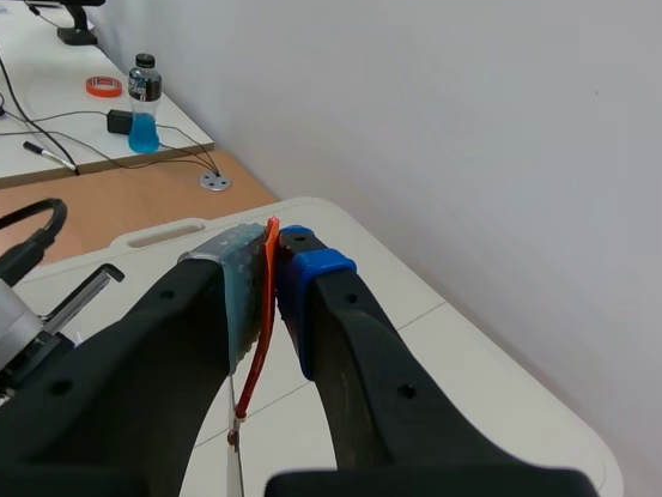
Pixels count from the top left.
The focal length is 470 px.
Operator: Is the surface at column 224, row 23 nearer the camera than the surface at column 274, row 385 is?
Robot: No.
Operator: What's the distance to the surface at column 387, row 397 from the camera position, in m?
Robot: 0.065
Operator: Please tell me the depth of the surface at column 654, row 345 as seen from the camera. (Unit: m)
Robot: 0.586
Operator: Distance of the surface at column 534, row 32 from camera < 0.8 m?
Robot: Yes.
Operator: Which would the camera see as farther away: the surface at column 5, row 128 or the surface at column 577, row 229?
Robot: surface at column 5, row 128
